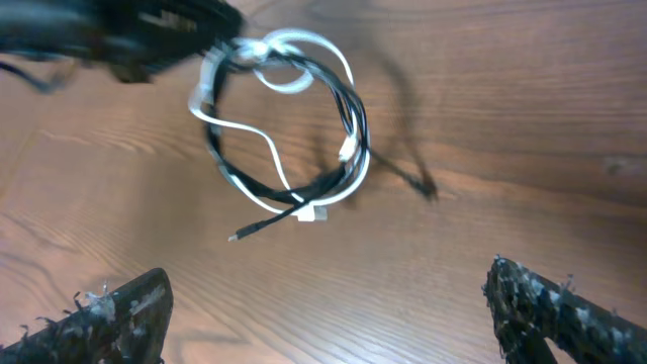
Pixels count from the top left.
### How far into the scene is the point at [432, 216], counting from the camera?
It's roughly 285 millimeters from the lens.

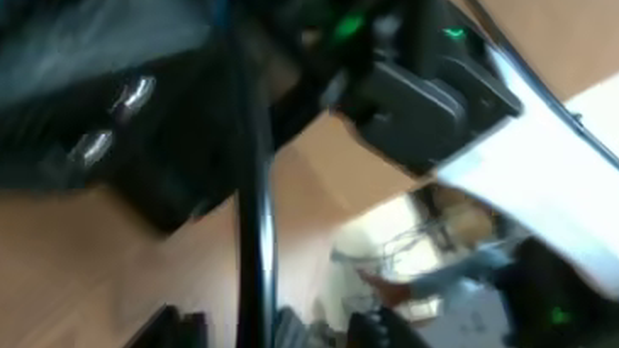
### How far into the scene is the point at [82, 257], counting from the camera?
It's roughly 554 millimeters from the lens.

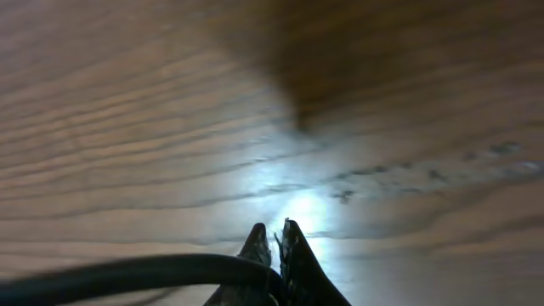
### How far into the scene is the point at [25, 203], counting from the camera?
It's roughly 176 millimeters from the lens.

